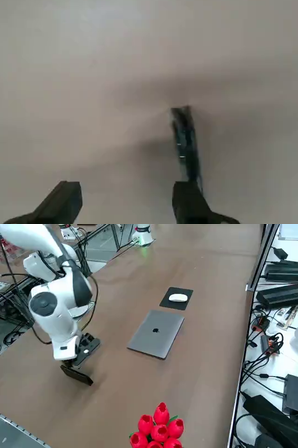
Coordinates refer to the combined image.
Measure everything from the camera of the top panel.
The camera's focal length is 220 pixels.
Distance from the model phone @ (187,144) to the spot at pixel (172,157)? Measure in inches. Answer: 3.3
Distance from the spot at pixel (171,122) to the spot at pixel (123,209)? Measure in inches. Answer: 5.9
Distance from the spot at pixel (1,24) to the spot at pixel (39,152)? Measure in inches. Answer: 6.3
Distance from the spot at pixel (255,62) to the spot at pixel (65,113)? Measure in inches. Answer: 8.9
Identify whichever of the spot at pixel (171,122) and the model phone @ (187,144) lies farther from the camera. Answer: spot at pixel (171,122)
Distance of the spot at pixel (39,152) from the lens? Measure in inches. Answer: 11.0
